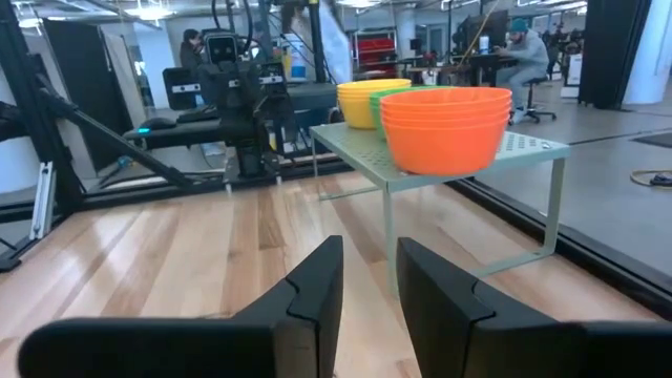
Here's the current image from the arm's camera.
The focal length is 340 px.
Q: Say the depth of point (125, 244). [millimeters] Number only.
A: 537
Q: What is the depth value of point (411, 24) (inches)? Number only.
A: 147.1
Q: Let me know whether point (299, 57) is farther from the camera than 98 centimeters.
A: yes
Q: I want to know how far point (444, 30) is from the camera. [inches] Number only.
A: 148.2
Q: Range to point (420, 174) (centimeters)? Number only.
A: 31.8
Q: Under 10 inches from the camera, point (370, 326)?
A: no
